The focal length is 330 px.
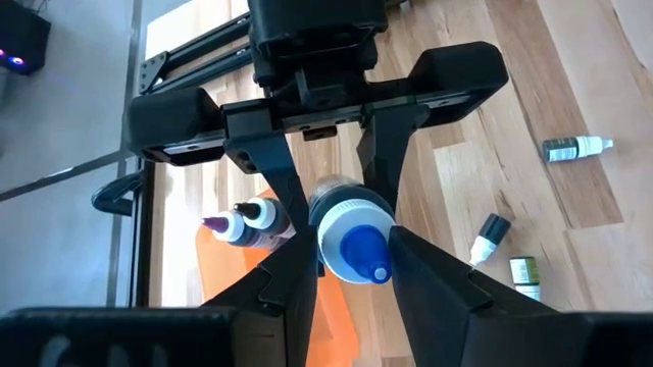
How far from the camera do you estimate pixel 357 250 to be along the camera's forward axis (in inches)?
3.90

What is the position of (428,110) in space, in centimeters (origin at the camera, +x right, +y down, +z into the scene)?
(4.8, -3.7, 16.0)

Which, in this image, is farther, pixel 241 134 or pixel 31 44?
pixel 31 44

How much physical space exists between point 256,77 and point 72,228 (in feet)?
8.129

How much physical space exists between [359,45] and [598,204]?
0.257 m

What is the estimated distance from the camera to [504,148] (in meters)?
0.312

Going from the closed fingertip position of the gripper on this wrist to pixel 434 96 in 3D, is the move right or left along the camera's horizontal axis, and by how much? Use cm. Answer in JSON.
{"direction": "right", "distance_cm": 4.3}

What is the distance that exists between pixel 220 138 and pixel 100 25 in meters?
3.196

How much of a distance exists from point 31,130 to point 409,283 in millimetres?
3470

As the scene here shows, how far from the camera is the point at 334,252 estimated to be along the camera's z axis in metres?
0.105

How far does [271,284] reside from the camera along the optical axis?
66 millimetres

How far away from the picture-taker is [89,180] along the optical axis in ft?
6.901

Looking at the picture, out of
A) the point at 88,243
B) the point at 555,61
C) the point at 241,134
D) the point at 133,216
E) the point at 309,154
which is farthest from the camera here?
the point at 88,243

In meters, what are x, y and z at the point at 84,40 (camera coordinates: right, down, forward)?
(-1.951, -1.174, 2.604)

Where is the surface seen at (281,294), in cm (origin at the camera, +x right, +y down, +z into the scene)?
(-0.9, 2.0, 6.2)

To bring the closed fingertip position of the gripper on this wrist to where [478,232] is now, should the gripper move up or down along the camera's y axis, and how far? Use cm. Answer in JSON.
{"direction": "down", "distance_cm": 2.3}

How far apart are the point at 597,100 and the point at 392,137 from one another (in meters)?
0.251

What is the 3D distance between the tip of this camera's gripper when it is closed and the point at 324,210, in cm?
1.9

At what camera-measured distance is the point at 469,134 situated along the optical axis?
32.9cm

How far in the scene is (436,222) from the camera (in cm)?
32.1

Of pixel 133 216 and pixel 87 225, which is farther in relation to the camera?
pixel 87 225

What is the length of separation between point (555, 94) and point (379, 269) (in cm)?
30.9

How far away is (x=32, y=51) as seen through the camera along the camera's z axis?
2.731m

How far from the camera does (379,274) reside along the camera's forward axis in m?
0.095

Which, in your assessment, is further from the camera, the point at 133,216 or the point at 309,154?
the point at 133,216

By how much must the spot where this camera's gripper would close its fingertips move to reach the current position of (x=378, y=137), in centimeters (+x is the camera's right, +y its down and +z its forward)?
(1.4, -4.3, 4.9)

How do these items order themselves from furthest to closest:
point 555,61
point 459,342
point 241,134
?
1. point 555,61
2. point 241,134
3. point 459,342
